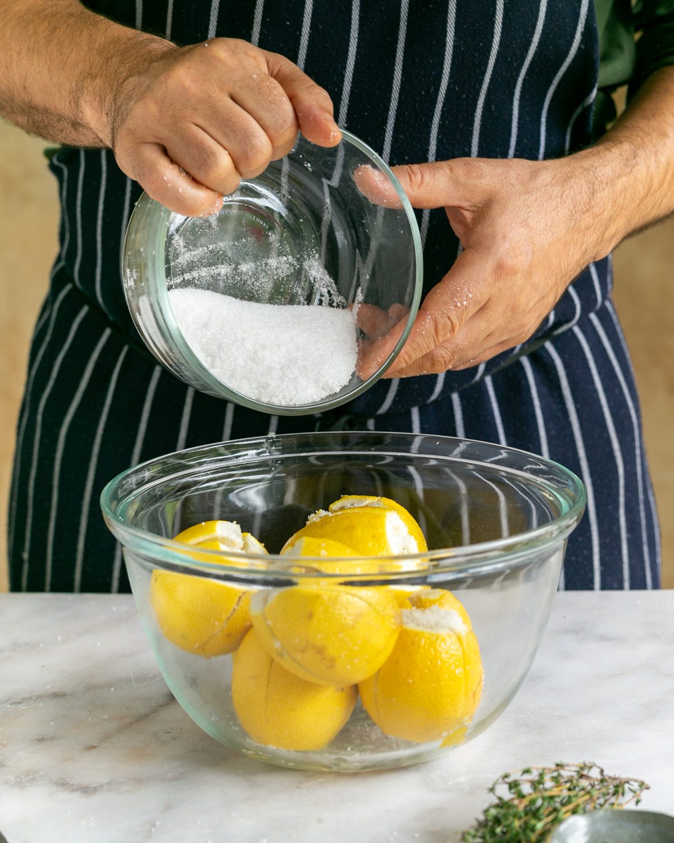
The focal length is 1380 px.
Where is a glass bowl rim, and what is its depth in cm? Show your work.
Pixel: (295, 566)
Endpoints: (106, 522), (581, 515)
Size in pixels = sqrt((581 - 106)^2 + (522 - 515)^2) = 475 px
Actual size ≈ 22.1 cm
Depth = focal length * actual size / size in pixels = 1380 * 22.1 / 475 = 64.2 cm
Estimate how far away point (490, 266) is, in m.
0.847
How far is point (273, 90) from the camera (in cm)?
71.0
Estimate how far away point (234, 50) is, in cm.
71.8
